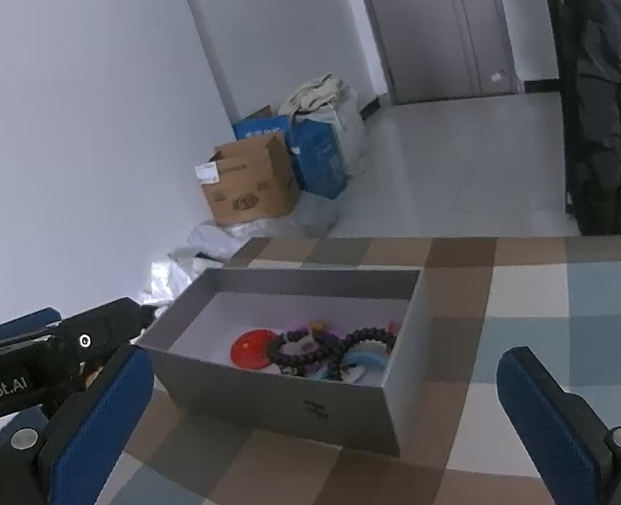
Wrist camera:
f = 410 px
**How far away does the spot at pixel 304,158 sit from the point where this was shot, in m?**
1.389

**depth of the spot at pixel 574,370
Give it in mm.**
208

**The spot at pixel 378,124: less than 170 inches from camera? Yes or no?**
Yes

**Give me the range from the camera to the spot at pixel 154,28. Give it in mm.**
1109

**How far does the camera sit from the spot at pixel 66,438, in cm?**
6.4

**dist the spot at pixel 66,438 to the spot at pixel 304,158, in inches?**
54.0

